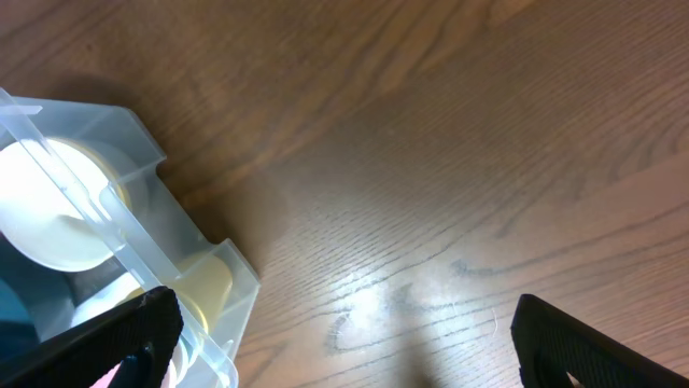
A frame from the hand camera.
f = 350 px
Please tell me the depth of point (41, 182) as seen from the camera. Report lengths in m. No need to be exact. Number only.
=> 0.31
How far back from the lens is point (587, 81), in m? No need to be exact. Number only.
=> 0.30
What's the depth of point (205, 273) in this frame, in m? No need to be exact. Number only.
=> 0.31
